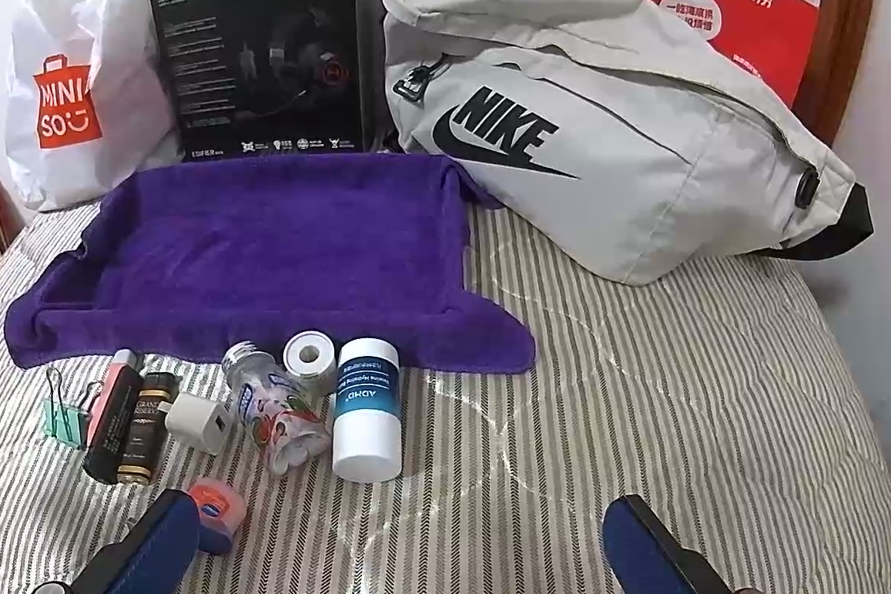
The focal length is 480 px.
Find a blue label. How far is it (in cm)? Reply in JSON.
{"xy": [364, 379], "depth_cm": 25.4}
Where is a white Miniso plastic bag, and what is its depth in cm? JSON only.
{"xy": [86, 101], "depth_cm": 33.8}
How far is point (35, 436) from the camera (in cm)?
26.7
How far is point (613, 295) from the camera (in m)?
0.342
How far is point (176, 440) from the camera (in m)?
0.259
